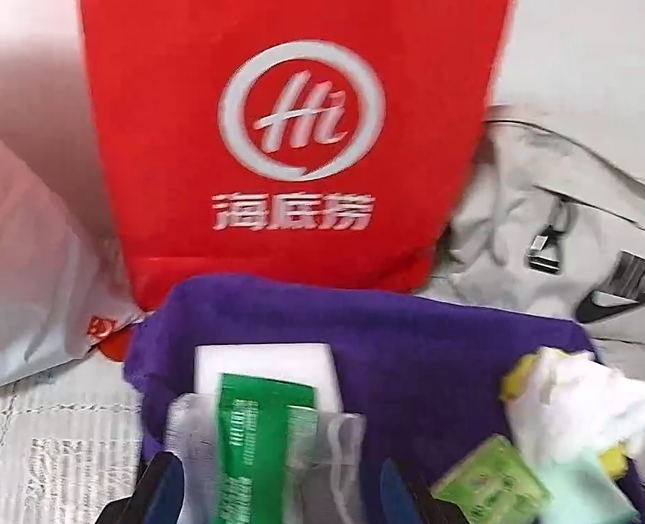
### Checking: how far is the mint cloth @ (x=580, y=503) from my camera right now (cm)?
It's roughly 19.9 centimeters from the lens.

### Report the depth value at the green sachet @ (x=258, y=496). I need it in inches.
The green sachet @ (x=258, y=496) sits about 7.1 inches away.

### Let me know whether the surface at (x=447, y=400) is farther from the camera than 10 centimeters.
yes

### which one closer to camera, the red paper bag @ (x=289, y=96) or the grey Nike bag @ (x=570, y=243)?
Should be the red paper bag.

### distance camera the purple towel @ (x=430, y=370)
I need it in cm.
It's roughly 29.6 centimeters from the lens.

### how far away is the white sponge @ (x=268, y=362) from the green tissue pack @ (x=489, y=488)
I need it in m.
That's roughly 0.150 meters.

